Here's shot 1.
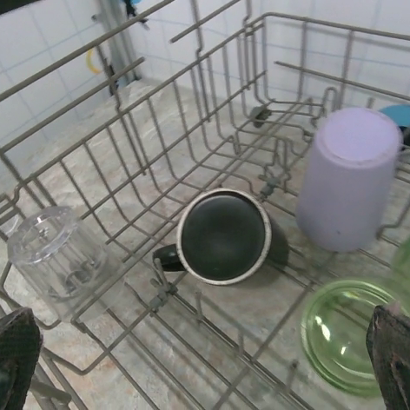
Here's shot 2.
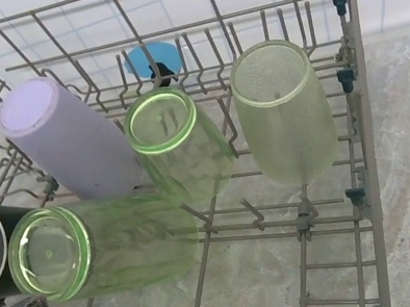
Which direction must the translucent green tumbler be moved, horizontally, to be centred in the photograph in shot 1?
left
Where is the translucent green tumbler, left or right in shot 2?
left
